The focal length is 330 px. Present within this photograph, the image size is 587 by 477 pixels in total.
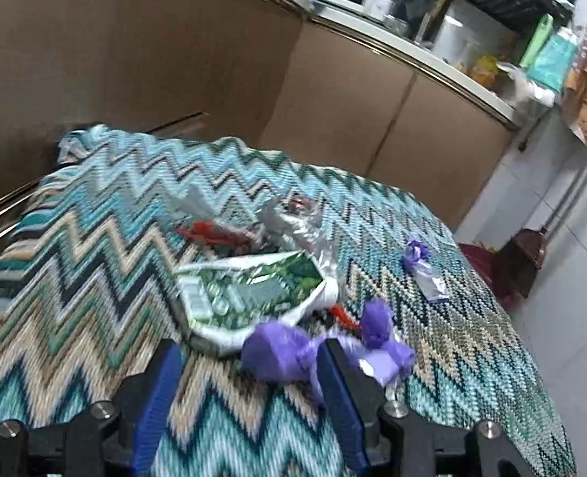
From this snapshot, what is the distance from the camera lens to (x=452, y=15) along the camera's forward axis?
1.283 m

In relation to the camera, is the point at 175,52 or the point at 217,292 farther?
the point at 175,52

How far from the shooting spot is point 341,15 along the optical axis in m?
1.001

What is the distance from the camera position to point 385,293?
0.339 meters

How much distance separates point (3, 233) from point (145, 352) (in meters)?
0.273

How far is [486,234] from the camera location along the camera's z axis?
108.0 cm

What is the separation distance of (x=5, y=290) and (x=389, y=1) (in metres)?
1.804

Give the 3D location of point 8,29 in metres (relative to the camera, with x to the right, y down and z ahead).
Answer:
(-0.249, -0.203, 0.172)

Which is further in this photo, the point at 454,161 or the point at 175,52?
the point at 454,161

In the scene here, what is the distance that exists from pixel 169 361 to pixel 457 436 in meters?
0.091

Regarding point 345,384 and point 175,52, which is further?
point 175,52

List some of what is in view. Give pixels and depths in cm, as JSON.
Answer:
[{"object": "green-and-white packet", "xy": [248, 292], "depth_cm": 24.6}, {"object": "red wrapper", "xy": [211, 234], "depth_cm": 27.8}, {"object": "zigzag cloth", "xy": [254, 462], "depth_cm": 15.8}, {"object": "silver foil wrapper", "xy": [298, 224], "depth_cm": 30.4}]

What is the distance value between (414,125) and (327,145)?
35.4cm

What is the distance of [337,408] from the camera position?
8.7 cm

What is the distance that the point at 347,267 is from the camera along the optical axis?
346mm

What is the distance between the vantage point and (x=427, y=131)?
1.145 metres

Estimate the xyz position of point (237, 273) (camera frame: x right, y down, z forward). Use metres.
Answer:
(-0.044, 0.028, 0.258)

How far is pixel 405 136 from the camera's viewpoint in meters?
1.176
